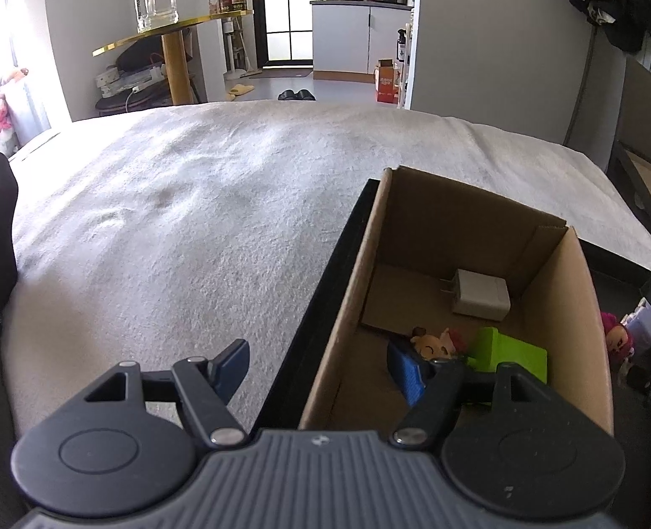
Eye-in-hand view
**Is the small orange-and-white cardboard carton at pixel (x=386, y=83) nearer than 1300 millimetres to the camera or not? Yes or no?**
no

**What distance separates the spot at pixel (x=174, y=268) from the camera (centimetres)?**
26.9 centimetres

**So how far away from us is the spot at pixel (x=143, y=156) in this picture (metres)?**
0.469 metres

